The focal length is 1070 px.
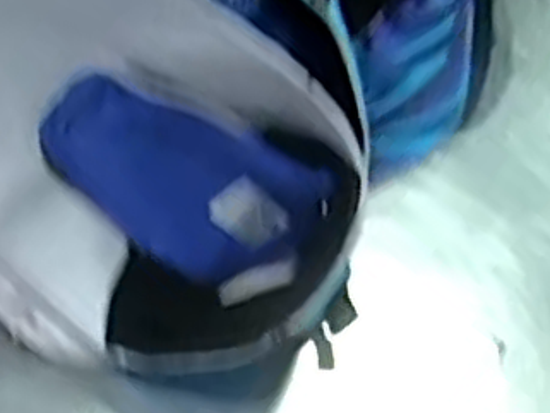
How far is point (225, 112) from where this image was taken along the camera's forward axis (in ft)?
1.391

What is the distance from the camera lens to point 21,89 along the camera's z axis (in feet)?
1.401

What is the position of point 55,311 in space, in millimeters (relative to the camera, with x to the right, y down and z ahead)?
(-98, 47, 473)

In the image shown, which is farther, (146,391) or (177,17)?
(146,391)

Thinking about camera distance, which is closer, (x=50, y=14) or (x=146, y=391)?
(x=50, y=14)

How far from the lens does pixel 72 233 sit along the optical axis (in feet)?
1.560

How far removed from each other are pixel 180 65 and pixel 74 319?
132 mm

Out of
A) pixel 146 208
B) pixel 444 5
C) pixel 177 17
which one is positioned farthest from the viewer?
pixel 444 5

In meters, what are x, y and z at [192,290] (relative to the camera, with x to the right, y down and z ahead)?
(-0.037, 0.038, 0.487)

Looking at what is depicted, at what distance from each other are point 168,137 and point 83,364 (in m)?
0.110

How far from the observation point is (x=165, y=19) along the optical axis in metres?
0.394

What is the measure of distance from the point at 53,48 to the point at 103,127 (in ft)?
0.138

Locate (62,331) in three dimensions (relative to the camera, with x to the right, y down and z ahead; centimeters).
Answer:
(-9.5, 5.6, 47.3)

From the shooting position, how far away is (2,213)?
0.459m

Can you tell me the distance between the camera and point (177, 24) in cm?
39.5

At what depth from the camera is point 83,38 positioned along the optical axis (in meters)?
0.409

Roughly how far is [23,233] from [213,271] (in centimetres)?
8.7

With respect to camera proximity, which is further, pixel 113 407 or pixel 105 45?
pixel 113 407

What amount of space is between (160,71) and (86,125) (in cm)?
4.6

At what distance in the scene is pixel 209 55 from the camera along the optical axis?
401 mm

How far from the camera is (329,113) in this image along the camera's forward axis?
40.2cm

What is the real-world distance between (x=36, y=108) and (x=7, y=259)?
0.255 ft

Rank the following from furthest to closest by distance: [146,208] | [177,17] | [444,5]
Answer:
[444,5] → [146,208] → [177,17]
